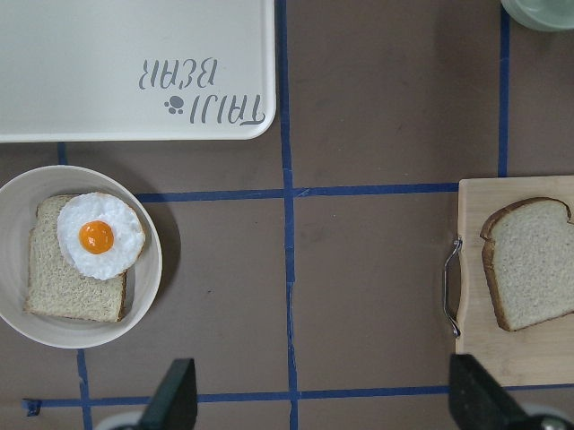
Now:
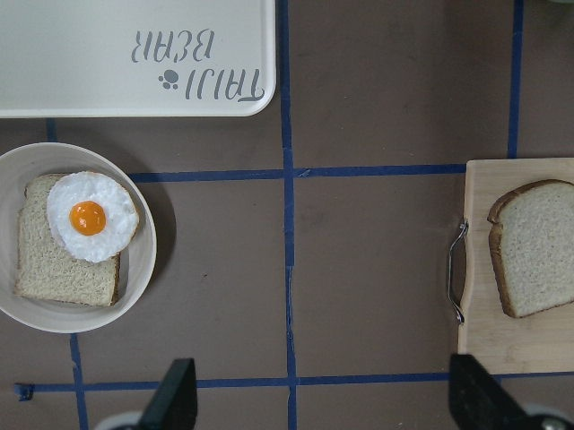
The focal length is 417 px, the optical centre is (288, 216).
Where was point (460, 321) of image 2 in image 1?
[456, 334]
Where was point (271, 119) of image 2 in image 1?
[271, 142]
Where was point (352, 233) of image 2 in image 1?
[351, 250]
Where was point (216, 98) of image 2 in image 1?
[219, 122]
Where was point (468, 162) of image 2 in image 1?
[461, 181]
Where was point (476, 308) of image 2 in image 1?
[472, 322]
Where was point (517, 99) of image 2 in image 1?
[505, 121]
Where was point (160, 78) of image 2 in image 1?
[166, 104]
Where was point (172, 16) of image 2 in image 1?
[178, 46]
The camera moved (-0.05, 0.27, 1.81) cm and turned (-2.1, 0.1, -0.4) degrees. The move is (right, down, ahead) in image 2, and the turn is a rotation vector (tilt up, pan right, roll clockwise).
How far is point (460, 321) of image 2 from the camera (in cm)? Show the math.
Match in image 1: (456, 334)
Lens distortion: small
Without the rotation = (456, 334) rotated by (2.1, -0.1, 0.4) degrees = (453, 319)
Parallax in x = 453 − 460 = -7 px, too small to triangulate
Depth by eye ≈ 46.0 cm
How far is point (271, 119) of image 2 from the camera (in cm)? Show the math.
Match in image 1: (271, 142)
Lens distortion: small
Without the rotation = (271, 142) rotated by (2.1, -0.1, 0.4) degrees = (271, 126)
Parallax in y = 126 − 119 = 7 px, too small to triangulate
Depth by eye ≈ 43.3 cm
